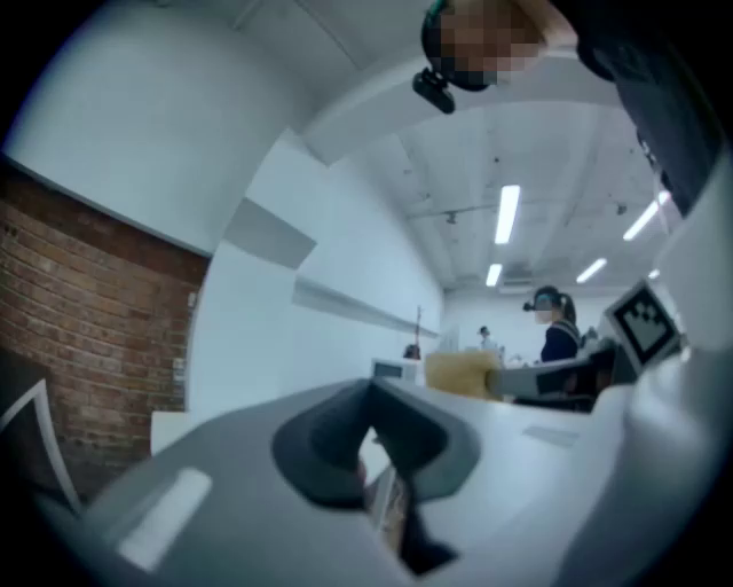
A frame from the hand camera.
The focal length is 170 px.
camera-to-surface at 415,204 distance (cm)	223
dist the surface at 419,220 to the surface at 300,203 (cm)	222
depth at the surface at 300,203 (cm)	75
